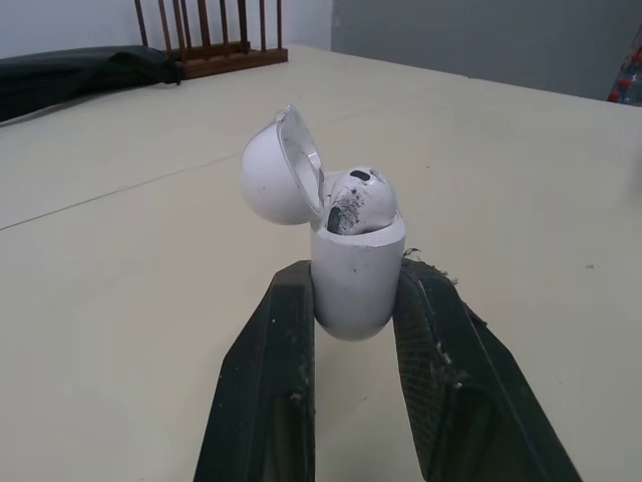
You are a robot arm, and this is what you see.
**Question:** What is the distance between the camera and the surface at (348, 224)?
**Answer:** 3.1 in.

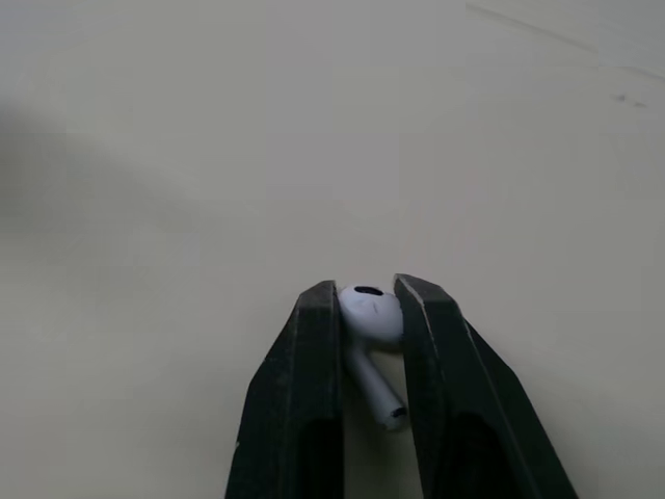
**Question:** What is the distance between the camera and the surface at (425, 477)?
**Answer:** 2.7 in.

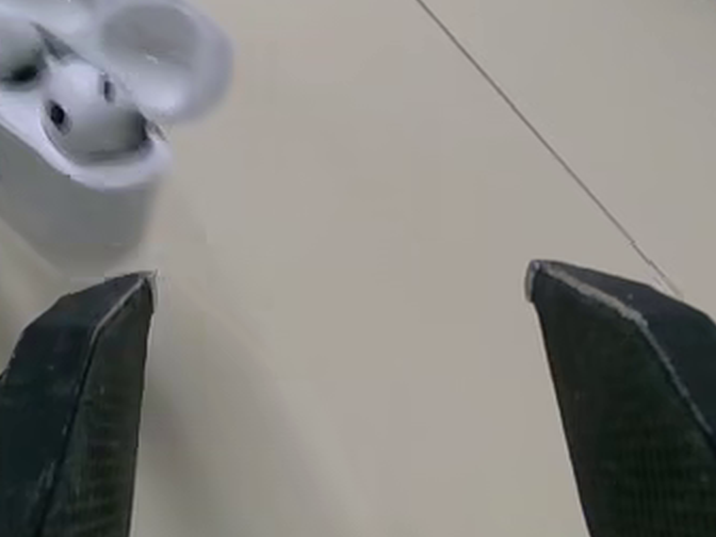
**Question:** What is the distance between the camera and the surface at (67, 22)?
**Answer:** 5.6 in.

